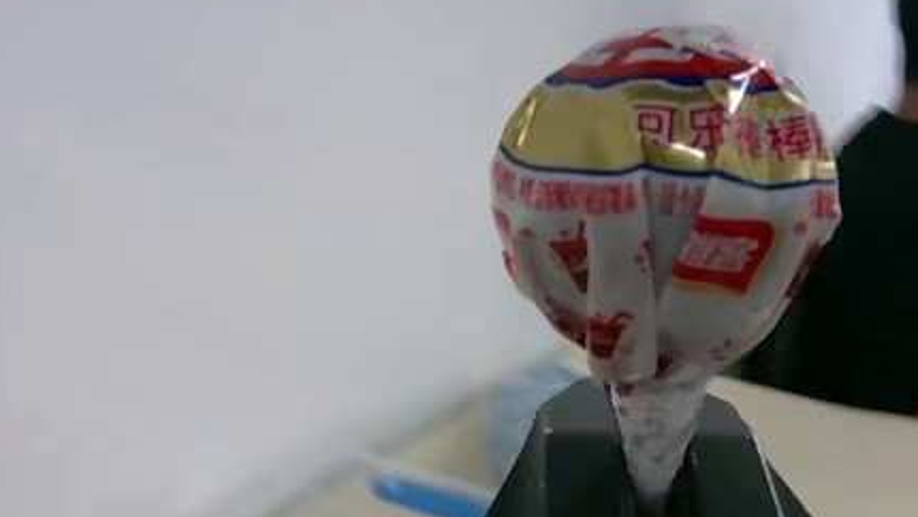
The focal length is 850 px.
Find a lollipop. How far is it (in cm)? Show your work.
Location: (665, 201)
Edge pixels: (579, 57), (754, 347)
Apparent size = sqrt((754 - 579)^2 + (347 - 57)^2) = 339 px
Real size: about 2.9 cm
Distance from the camera = focal length * real size / apparent size = 850 * 2.9 / 339 = 7.3 cm
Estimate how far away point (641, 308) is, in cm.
6.9
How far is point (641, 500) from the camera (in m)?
0.074
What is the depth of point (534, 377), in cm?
75.1
